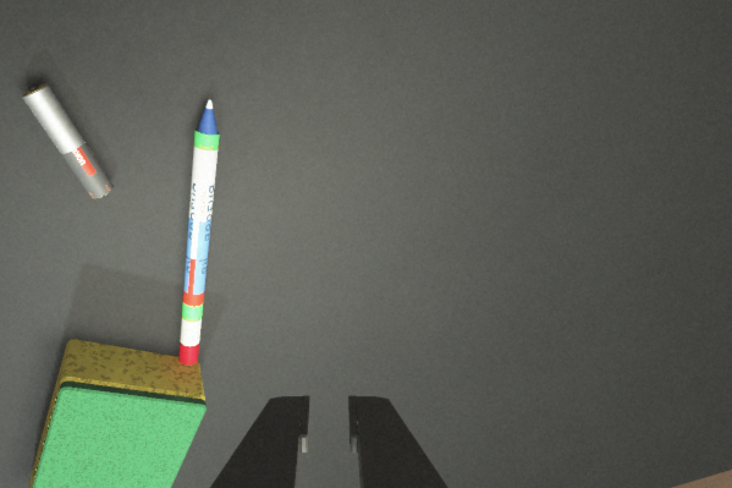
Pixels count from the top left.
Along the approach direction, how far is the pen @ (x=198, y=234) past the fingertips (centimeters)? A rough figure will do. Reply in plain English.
The pen @ (x=198, y=234) lies ahead of the gripper tips, along the gripper axis, by 13 centimeters.

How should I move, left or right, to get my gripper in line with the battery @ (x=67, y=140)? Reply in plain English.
The lateral correction needed for the battery @ (x=67, y=140) is to the left.

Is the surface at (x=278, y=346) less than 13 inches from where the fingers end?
yes

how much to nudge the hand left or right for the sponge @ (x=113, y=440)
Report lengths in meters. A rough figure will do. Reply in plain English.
The TCP must translate sideways to align with the sponge @ (x=113, y=440), by 0.11 meters left.

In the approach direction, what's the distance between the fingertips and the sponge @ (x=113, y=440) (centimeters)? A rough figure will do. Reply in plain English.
To be level with the sponge @ (x=113, y=440), the gripper must still advance 10 centimeters.

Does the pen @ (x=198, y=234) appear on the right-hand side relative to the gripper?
no

